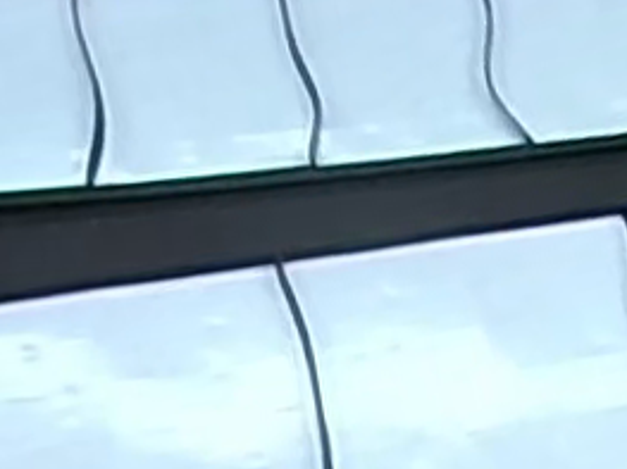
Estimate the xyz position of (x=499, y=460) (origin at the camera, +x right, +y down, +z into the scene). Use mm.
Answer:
(46, 56, 365)

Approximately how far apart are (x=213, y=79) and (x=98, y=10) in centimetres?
4.6

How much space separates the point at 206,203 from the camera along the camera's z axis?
41.5 cm

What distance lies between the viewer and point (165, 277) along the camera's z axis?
1.314 feet

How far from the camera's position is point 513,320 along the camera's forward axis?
1.270ft

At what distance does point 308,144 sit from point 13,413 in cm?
11.7

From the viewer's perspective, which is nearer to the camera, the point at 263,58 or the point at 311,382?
the point at 311,382

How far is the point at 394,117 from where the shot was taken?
43.5cm

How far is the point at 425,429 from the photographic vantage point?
1.211ft

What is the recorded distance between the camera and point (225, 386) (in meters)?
0.376

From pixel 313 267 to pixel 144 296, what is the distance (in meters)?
0.046

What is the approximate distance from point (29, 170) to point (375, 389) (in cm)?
12.0

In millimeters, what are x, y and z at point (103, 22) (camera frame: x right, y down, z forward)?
(-65, -66, 453)

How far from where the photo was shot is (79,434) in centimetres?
37.1

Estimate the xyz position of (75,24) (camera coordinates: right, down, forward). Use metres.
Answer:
(-0.073, -0.065, 0.451)

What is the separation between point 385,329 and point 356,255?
0.026m

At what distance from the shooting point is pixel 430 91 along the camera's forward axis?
17.33 inches

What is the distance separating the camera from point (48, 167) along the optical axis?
418 mm

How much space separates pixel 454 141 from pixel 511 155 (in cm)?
1.7
